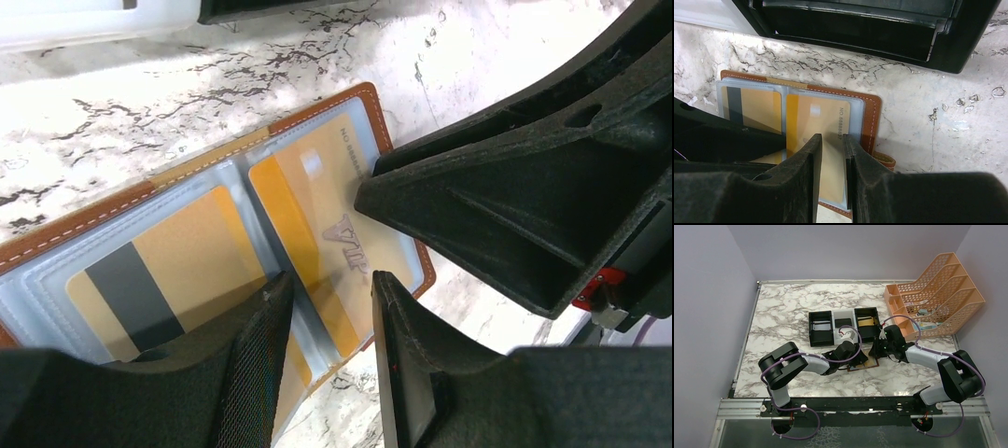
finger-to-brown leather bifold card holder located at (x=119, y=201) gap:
2.9 inches.
